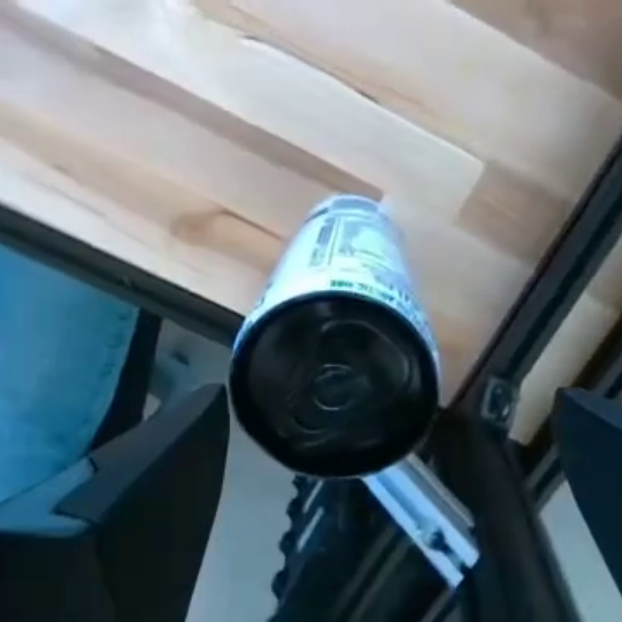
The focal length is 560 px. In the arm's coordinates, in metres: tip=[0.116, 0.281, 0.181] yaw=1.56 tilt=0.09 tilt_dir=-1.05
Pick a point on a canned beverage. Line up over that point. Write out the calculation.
Canned beverage: at (334, 368)
Spot straight below the gripper: (404, 334)
Offset right in the image ≈ -0.017 m
Offset up in the image ≈ -0.010 m
Image right, in the arm's axes = (cos(yaw), sin(yaw)) = (cos(1.56), sin(1.56)) = (0.011, 1.000)
Image up, in the arm's axes = (-sin(yaw), cos(yaw)) = (-1.000, 0.011)
Move = offset right · image right + offset up · image up = -0.017 · (0.011, 1.000) + (-0.010) · (-1.000, 0.011) = (0.010, -0.017) m
New position = tip + move = (0.116, 0.281) + (0.010, -0.017) = (0.126, 0.264) m
Distance to move = √(0.010² + (-0.017)²) = 0.01972 m
Lined up before the move (within 0.02 m)? 0.01972 < 0.02, so yes
